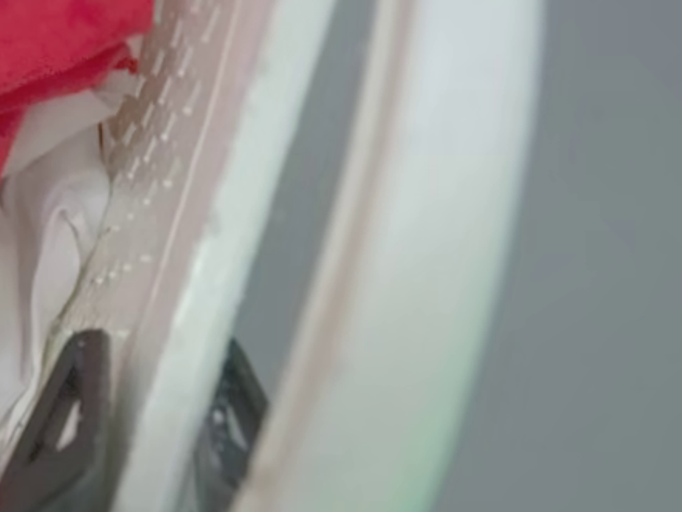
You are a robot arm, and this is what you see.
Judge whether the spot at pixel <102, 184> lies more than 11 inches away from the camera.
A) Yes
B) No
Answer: B)
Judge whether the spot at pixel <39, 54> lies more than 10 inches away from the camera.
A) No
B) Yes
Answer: A)
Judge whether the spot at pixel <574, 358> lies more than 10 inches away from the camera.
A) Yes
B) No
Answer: A)
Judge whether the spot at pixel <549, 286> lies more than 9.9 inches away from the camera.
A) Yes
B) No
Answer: A)
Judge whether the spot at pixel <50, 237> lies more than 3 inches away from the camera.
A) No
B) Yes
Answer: B)
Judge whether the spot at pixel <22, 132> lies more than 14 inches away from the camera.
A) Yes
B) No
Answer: B)
